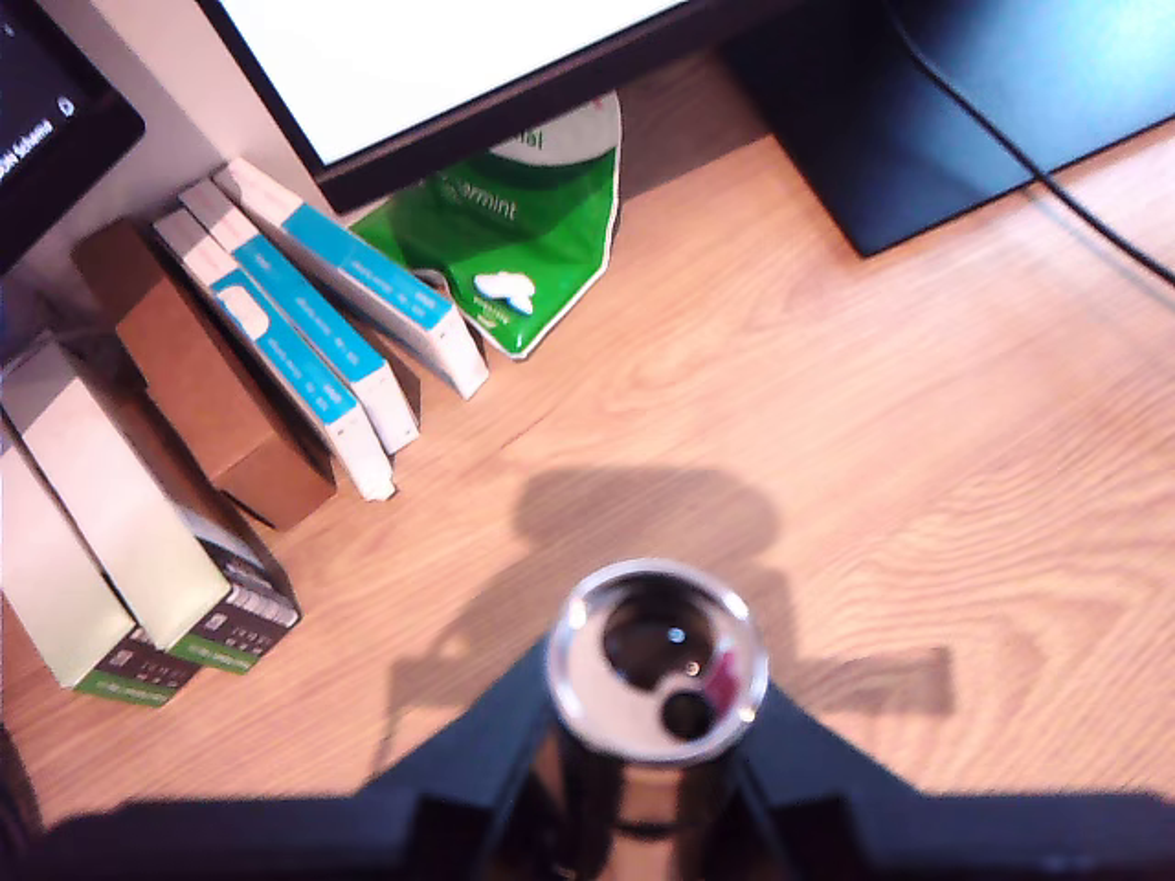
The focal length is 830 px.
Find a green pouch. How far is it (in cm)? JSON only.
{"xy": [522, 228], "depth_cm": 37.6}
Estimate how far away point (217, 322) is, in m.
0.36
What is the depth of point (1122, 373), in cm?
31.6
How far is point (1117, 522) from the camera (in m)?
0.29
